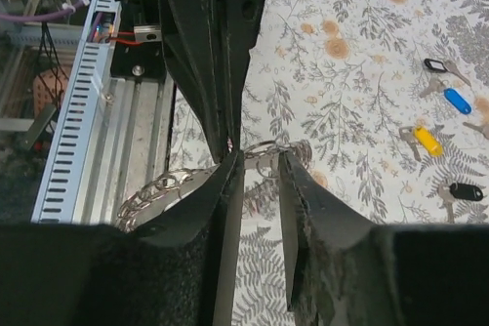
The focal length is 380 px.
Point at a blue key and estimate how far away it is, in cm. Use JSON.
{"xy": [452, 96], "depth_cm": 57.2}
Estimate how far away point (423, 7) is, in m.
0.666
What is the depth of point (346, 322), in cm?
4.6
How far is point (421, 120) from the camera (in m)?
0.546
